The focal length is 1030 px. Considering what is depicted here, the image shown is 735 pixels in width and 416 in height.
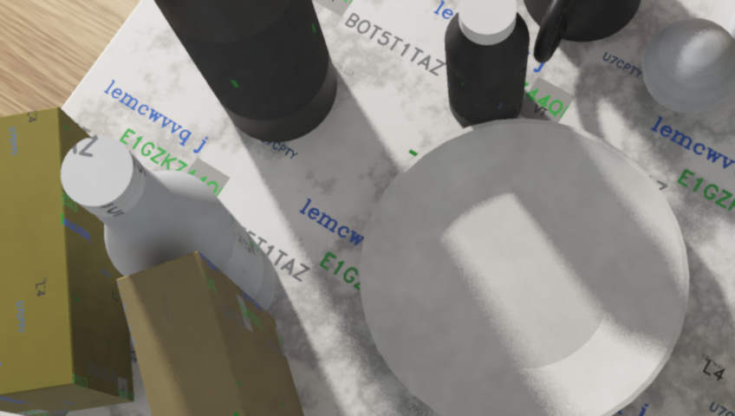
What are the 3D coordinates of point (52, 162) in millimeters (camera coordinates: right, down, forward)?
(-173, -25, 565)

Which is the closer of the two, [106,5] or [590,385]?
[590,385]

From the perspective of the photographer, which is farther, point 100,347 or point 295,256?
point 295,256

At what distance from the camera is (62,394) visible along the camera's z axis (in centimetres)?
55.8

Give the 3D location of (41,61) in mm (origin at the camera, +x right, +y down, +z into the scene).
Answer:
(-467, -209, 1471)

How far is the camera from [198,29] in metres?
0.50

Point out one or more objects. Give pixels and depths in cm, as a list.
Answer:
- bottle (486,61): 55.3 cm
- plate (523,273): 61.6 cm

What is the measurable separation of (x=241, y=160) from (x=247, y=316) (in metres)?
0.16

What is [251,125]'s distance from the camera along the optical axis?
634 millimetres

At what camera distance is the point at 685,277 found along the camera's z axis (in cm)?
58.5

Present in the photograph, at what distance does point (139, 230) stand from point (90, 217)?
0.16 meters

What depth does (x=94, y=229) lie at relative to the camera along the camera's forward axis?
0.60 m

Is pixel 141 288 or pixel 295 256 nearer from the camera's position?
pixel 141 288

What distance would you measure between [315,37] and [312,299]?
16.0 cm

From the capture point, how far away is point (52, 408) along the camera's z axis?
1.979 feet

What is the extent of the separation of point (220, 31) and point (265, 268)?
158 mm

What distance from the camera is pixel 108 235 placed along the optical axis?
0.48 meters

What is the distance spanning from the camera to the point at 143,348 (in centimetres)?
44.6
